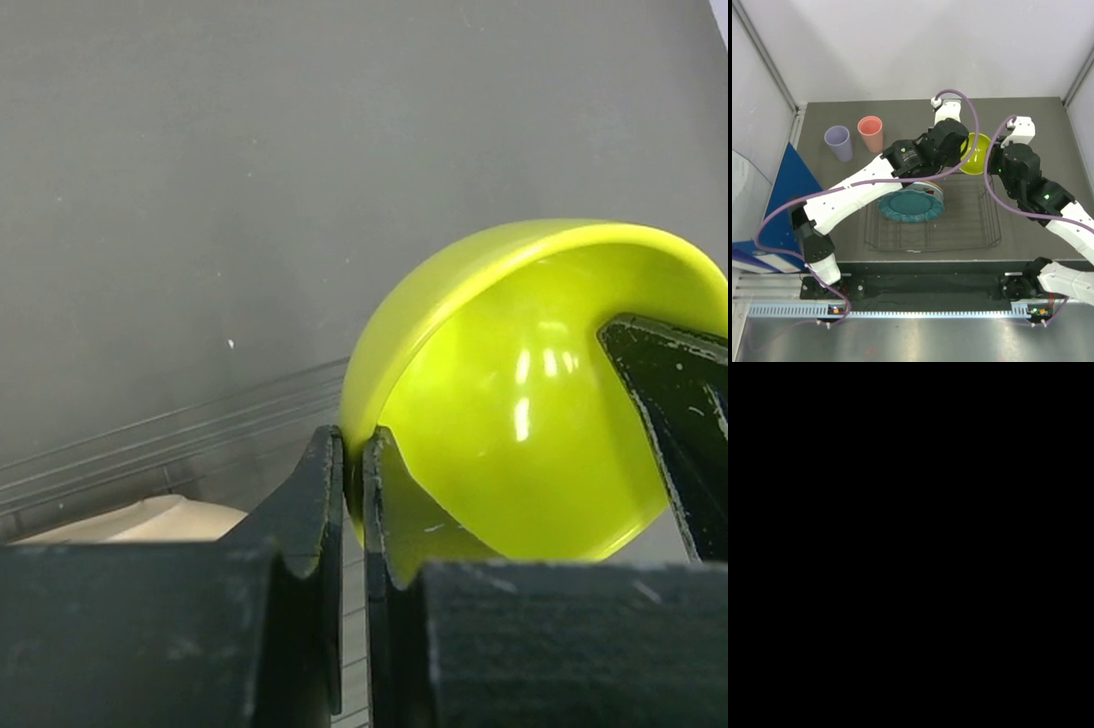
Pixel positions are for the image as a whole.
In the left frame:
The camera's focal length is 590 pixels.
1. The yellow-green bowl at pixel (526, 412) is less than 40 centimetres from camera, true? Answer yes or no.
Yes
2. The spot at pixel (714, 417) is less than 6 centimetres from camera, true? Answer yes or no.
No
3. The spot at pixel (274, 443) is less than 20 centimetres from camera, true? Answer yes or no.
No
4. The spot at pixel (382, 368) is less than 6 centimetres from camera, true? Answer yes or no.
No
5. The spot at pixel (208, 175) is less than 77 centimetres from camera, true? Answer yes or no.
Yes
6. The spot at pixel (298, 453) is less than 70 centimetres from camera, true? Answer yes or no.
Yes
